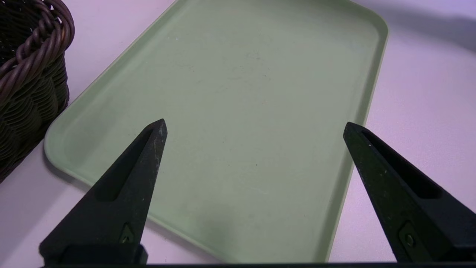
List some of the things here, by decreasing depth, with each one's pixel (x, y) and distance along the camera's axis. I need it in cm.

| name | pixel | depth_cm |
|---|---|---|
| green plastic tray | [256, 99] | 26.9 |
| brown wicker basket | [35, 35] | 15.2 |

